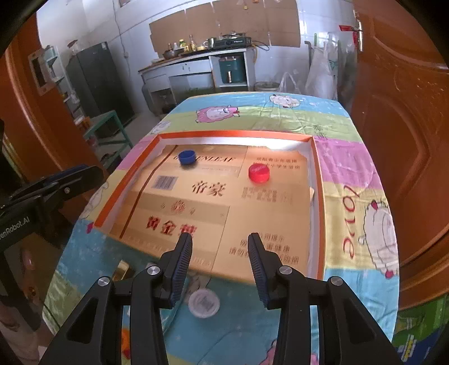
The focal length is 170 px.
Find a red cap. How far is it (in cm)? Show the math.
Pixel: (258, 171)
Opposite edges: (248, 173), (269, 173)
Size in pixels = 269 − 248 = 21 px
True size ≈ 2.9 cm
Distance = focal length × true size ÷ size in pixels = 170 × 2.9 ÷ 21 = 23.5 cm
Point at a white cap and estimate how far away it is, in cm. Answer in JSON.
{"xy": [203, 301], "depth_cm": 15.5}
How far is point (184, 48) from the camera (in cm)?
132.7
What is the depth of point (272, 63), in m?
1.427
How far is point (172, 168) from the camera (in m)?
0.288
